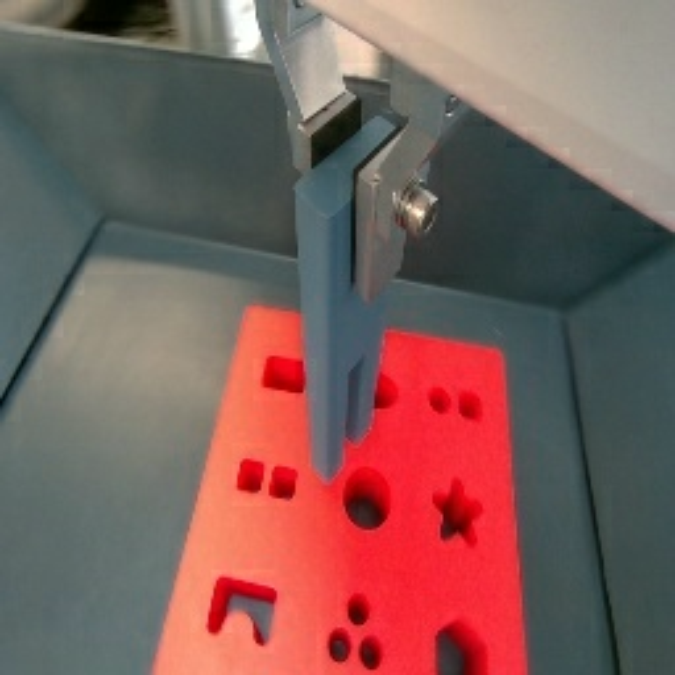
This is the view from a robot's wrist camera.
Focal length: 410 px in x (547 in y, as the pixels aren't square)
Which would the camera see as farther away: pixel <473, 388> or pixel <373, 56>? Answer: Pixel <373, 56> sits farther back.
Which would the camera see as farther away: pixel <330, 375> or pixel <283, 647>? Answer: Pixel <283, 647> sits farther back.
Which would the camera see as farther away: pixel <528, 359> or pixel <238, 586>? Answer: Pixel <528, 359> sits farther back.
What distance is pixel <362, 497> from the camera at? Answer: Its depth is about 33.5 centimetres.
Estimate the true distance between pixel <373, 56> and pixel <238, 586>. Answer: It comes to 41.1 centimetres.
